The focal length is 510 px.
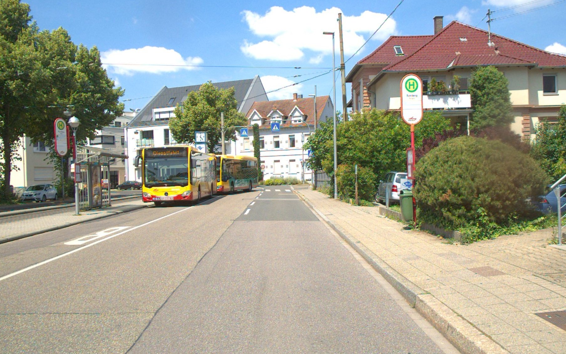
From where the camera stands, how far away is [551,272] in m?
6.31

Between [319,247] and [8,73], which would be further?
[8,73]

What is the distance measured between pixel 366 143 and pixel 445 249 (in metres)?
18.9

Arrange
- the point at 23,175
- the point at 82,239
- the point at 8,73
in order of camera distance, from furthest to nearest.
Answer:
the point at 23,175 > the point at 8,73 > the point at 82,239

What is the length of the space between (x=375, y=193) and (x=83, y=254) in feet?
65.5

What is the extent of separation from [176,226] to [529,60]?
89.0 feet

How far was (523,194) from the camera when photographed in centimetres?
1008

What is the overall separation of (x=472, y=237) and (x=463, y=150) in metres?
1.91

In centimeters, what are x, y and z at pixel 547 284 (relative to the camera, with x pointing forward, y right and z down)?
(574, 302, 117)

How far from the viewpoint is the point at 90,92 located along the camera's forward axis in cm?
4354

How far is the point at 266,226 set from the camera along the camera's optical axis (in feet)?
50.0

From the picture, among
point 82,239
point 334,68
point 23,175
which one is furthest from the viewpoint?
point 23,175

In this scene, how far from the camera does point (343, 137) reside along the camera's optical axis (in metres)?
28.2

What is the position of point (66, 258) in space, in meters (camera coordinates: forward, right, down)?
(9.72, -4.13, 1.49)

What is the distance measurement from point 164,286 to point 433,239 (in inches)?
221

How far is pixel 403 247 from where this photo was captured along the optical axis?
9.56 metres

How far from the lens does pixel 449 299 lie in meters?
5.67

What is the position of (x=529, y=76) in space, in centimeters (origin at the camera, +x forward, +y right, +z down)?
(3220, 1577, -611)

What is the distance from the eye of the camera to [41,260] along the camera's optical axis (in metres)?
9.83

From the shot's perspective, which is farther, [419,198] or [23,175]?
[23,175]

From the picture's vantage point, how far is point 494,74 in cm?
2925

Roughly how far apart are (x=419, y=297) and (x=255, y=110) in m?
74.9

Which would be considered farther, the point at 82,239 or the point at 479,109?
the point at 479,109
